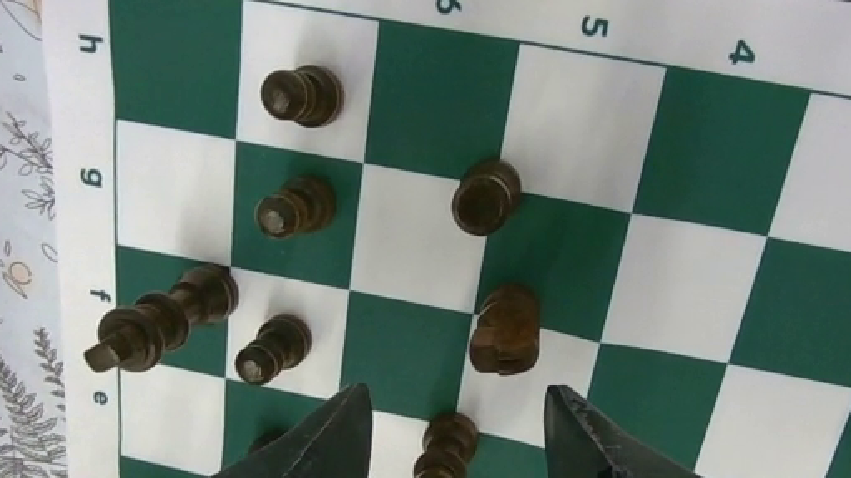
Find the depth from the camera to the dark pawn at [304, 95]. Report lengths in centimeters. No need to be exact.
Maybe 15 cm.
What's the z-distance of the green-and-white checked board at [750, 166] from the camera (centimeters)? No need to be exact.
Depth: 17 cm.
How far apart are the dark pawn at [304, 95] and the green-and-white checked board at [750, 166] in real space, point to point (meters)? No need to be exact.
That's roughly 0.11 m.
